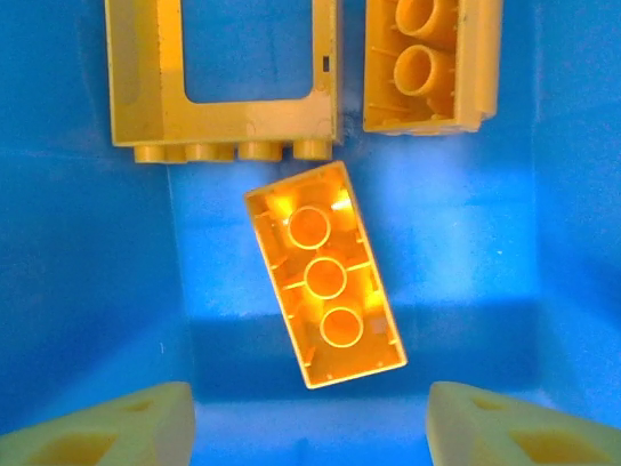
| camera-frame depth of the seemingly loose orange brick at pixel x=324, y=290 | 14 centimeters |
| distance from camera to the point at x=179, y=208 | 16 centimeters |
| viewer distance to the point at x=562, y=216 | 13 centimeters |
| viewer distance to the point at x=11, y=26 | 10 centimeters |
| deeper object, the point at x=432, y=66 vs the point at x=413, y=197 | The point at x=413, y=197 |
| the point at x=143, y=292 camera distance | 14 centimeters |
